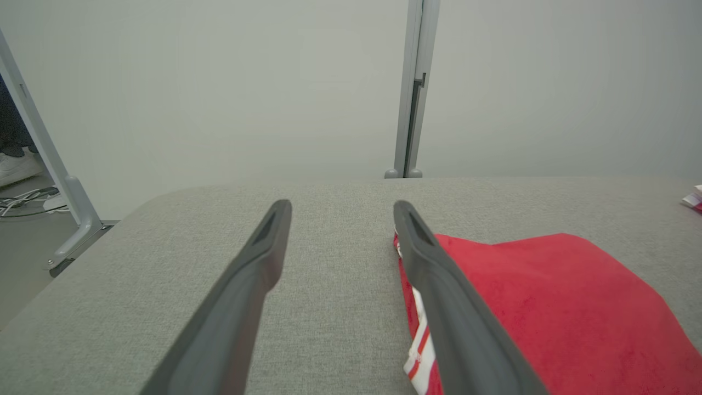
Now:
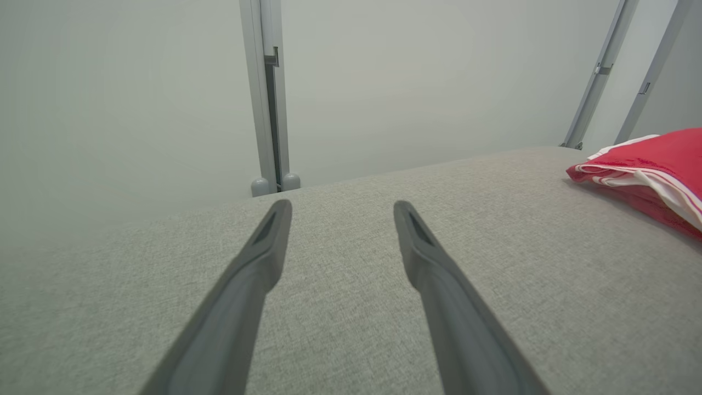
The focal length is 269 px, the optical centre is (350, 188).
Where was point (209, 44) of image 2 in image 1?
[379, 71]
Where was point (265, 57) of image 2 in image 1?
[415, 80]
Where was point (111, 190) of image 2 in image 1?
[299, 162]
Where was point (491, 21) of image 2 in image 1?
[631, 49]
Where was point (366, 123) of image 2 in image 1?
[487, 135]
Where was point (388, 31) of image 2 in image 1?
[520, 60]
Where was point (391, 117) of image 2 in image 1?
[512, 132]
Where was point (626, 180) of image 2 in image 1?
out of view
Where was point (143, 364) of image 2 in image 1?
[371, 232]
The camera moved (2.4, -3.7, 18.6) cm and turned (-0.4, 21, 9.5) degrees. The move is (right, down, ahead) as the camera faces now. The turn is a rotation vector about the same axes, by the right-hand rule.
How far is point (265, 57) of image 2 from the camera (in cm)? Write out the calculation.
In image 1: (415, 80)
Lens distortion: small
With the camera's turn undone = (415, 80) rotated by (0.4, -21, -9.5) degrees = (297, 78)
Disparity in x = 297 - 265 = 32 px
Pixels from centre = 297 - 350 = -53 px
Depth = (focal length * move right - pixels from centre * move ahead) / disparity = (269 * 2.4 - (-53) * 18.6) / 32 = (645.6 - (-985.8)) / 32 = 1631.4 / 32 = 51.0 cm
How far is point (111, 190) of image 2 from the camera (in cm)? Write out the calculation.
In image 1: (299, 162)
Lens distortion: too large to triangulate
Estimated depth ~ 50.3 cm
